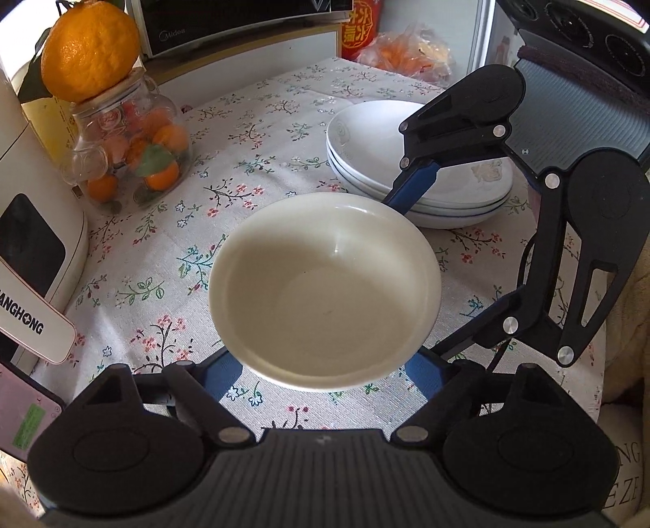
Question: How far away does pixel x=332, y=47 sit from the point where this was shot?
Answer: ~54.8 centimetres

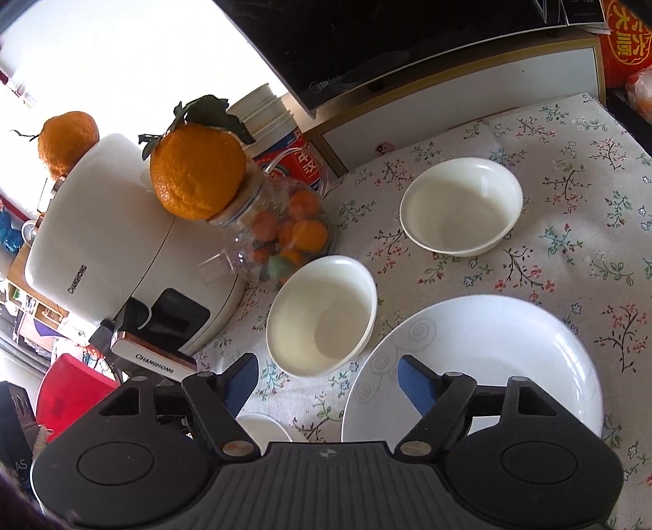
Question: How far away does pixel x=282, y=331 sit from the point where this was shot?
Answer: ~29.1 centimetres

